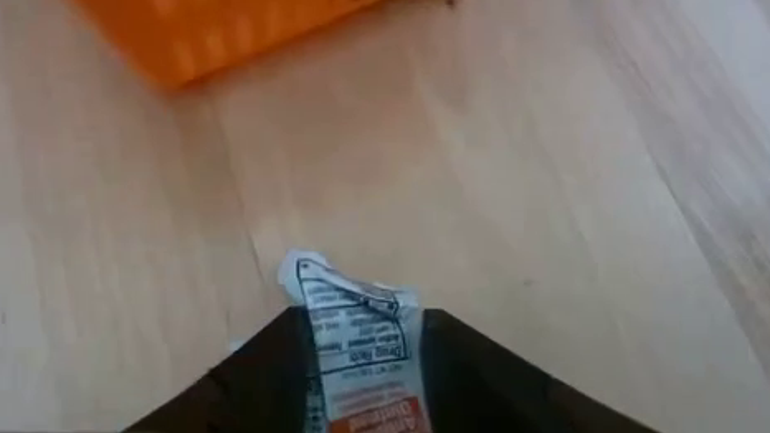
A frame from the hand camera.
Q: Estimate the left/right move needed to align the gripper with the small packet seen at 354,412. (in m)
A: 0.003 m left.
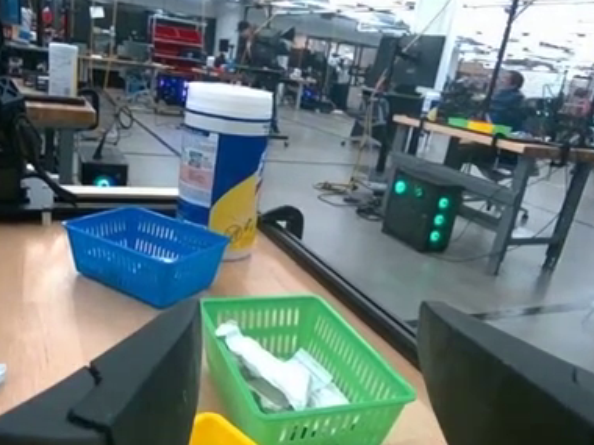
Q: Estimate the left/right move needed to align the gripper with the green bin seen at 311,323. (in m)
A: 0.038 m right.
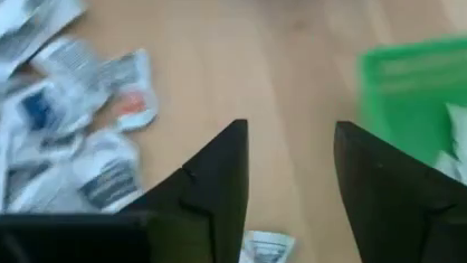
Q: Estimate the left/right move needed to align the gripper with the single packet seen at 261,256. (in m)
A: 0.006 m left.
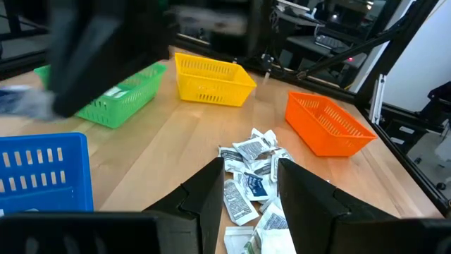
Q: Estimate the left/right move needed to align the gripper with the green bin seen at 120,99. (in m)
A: 0.145 m left.
